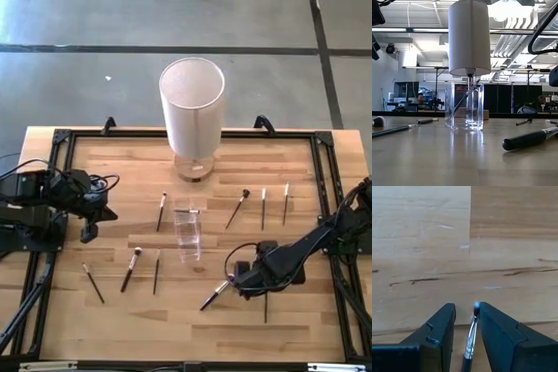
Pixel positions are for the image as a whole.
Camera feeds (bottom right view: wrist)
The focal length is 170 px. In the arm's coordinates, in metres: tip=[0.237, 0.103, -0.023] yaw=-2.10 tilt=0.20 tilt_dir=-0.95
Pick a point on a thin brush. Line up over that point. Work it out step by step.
Thin brush: at (470, 340)
Going straight down, the gripper lands at: (469, 308)
Gap right in the picture ≈ -0.001 m
Gap up in the picture ≈ -0.019 m
Picture right, in the arm's axes = (cos(yaw), sin(yaw)) = (cos(-2.10), sin(-2.10)) = (-0.505, -0.863)
Picture up, in the arm's axes = (-sin(yaw), cos(yaw)) = (0.863, -0.505)
Move = gap right · picture right + gap up · picture up = -0.001 · (-0.505, -0.863) + (-0.019) · (0.863, -0.505) = (-0.016, 0.010) m
Target = tip + move = (0.237, 0.103) + (-0.016, 0.010) = (0.221, 0.113) m
Distance to move = √((-0.016)² + 0.010²) = 0.019 m
Lined up to begin with (within 0.02 m)? 0.019 < 0.02, so yes
